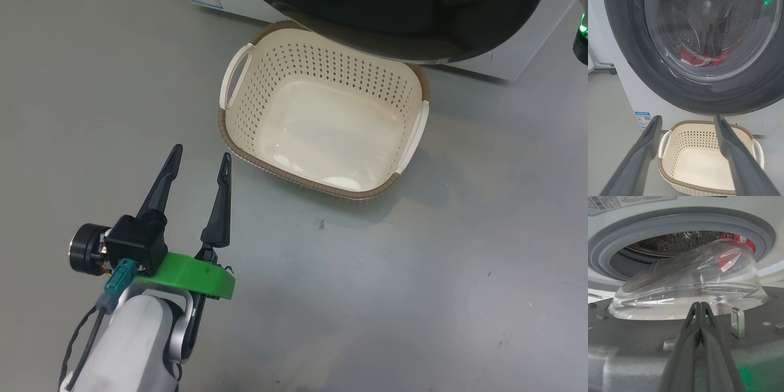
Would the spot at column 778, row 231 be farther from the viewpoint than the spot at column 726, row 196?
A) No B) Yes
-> B
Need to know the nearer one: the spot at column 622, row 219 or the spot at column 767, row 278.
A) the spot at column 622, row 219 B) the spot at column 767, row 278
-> A
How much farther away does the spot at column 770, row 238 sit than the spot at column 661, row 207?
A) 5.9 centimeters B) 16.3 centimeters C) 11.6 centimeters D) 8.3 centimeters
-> A
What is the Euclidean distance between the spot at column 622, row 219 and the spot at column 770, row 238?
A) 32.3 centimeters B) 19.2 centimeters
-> B
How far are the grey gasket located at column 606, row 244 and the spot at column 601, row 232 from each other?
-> 2.1 centimeters
